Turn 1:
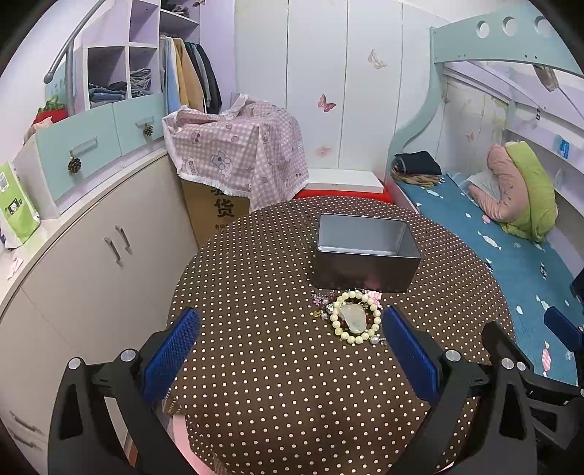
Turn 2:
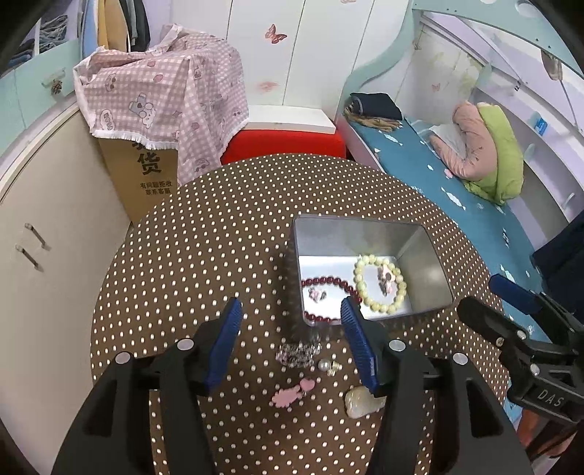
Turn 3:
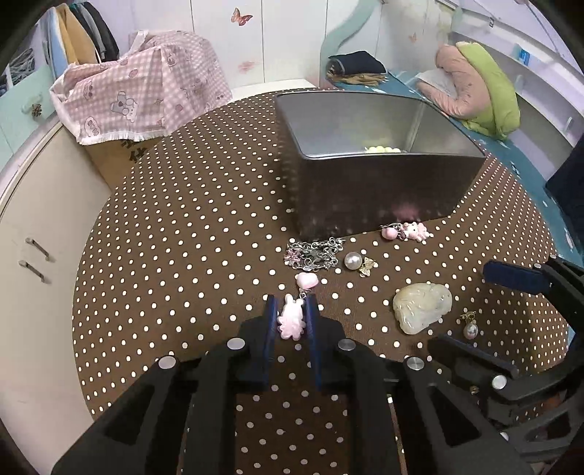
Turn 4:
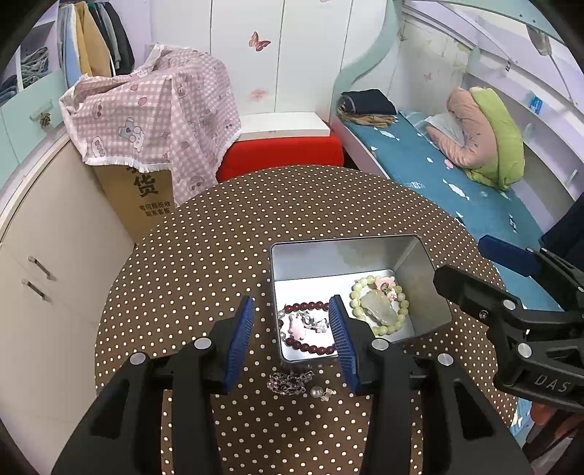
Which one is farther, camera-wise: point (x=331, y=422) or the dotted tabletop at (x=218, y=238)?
the dotted tabletop at (x=218, y=238)
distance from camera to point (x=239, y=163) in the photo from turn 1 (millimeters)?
around 883 millimetres
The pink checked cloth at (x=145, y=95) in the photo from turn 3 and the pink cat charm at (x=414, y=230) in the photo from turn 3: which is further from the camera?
the pink checked cloth
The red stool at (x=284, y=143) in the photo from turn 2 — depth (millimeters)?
around 1170 millimetres
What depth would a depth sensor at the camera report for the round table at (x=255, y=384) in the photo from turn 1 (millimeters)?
around 212 millimetres
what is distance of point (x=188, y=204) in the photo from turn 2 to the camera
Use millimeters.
around 275 millimetres
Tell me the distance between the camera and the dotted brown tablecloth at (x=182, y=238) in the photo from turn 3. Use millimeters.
around 161 millimetres
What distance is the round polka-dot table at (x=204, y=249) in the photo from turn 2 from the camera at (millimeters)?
around 240 millimetres
